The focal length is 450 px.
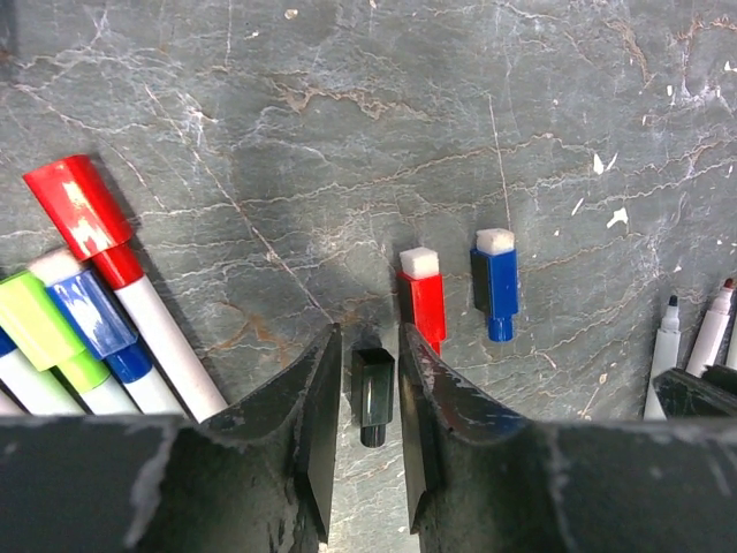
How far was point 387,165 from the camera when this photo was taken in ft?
0.472

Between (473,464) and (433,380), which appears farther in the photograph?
(433,380)

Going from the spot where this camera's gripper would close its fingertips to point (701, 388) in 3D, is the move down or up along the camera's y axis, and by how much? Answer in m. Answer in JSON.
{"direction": "down", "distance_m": 0.025}

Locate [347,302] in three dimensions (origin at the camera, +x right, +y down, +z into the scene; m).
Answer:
(-0.010, 0.009, 0.151)

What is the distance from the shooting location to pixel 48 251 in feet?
0.389

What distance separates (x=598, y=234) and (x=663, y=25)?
0.080 metres

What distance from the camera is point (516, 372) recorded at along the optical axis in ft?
0.601

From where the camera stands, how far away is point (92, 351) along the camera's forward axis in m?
0.117

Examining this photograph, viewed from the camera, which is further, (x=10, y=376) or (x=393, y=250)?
(x=393, y=250)

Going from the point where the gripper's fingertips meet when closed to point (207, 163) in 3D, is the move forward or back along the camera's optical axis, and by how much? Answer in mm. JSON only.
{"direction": "back", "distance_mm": 23}

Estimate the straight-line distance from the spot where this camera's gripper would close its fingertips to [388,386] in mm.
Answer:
19

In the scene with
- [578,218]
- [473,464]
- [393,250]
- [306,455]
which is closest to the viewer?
[473,464]

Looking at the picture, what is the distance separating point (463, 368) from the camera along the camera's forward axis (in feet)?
0.569

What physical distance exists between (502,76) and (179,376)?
13.9 centimetres

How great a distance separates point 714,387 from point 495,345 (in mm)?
88

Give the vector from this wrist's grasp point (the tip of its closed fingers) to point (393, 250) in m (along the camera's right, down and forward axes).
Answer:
(0.008, -0.028, 0.003)

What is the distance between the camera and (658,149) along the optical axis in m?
0.179

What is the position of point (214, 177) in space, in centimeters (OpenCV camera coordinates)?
(-4.6, -2.8, 12.8)

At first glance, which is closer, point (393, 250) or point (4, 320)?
point (4, 320)

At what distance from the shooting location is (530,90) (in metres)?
0.154

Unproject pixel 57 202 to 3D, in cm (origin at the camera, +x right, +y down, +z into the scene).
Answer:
(-7.6, -1.8, 10.6)

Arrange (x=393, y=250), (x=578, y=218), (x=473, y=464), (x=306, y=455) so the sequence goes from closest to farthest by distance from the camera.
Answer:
(x=473, y=464)
(x=306, y=455)
(x=393, y=250)
(x=578, y=218)

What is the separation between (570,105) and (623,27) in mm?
34

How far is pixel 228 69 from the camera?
0.122 metres

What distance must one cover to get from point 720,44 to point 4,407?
0.273 m

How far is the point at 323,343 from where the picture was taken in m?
0.121

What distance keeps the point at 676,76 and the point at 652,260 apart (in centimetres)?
7.4
